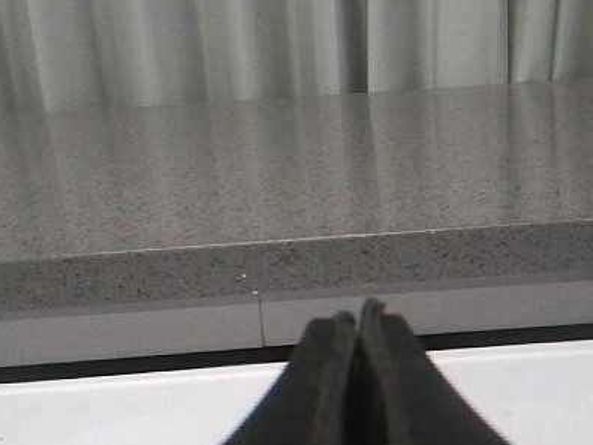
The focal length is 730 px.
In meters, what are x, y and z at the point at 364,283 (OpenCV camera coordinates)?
(0.049, 0.044, 0.528)

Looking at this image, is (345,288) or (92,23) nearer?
(345,288)

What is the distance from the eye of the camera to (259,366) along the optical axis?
0.551m

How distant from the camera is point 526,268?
0.517 metres

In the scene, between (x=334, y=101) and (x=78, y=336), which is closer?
(x=78, y=336)

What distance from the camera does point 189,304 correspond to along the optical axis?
0.543 m

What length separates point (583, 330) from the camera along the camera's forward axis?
1.766ft

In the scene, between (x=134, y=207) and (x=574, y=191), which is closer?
(x=574, y=191)

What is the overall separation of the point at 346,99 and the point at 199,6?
0.269 metres

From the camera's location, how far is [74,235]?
1.882 feet

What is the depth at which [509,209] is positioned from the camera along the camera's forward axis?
1.767 ft

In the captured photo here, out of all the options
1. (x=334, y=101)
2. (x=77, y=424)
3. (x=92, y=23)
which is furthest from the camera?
(x=92, y=23)

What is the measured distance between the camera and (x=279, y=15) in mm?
1130

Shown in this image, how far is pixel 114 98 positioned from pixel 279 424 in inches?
45.54

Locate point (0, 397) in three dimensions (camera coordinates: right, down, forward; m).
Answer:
(-0.208, 0.123, 0.548)

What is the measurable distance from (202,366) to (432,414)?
0.491 meters

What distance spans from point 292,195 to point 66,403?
234mm

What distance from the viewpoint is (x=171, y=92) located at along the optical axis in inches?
45.57

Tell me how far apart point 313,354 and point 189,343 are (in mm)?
458

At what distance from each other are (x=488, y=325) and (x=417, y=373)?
18.25 inches

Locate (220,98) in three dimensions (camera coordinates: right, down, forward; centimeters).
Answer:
(-11.9, -19.7, 117.2)

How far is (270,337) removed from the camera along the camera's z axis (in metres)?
0.556

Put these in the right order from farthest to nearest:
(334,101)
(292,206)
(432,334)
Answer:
(334,101)
(292,206)
(432,334)
